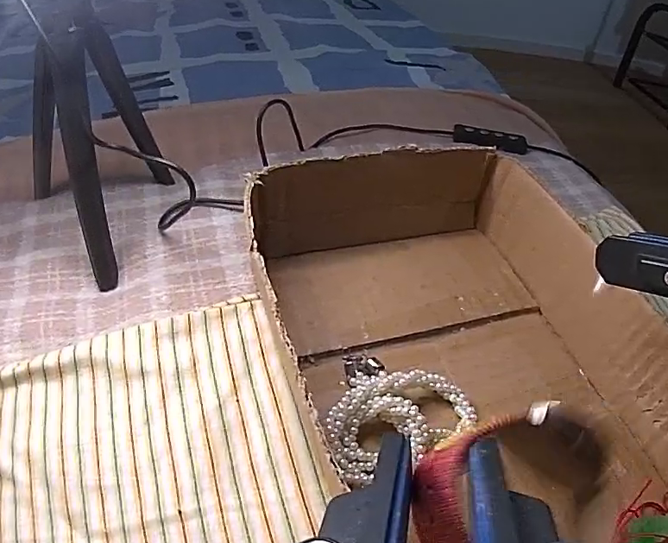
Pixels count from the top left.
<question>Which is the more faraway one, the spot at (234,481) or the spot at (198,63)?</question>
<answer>The spot at (198,63) is further.</answer>
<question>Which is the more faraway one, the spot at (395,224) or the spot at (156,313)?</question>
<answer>The spot at (395,224) is further.</answer>
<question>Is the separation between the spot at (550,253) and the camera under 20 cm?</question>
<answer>No.</answer>
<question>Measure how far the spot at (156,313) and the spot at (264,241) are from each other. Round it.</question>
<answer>Around 8 cm, point to point.</answer>
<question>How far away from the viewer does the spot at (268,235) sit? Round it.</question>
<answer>Roughly 31 cm from the viewpoint.</answer>
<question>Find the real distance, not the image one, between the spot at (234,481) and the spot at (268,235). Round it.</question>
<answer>Roughly 14 cm in a straight line.</answer>
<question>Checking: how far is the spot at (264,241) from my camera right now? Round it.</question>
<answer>That's 31 cm.</answer>
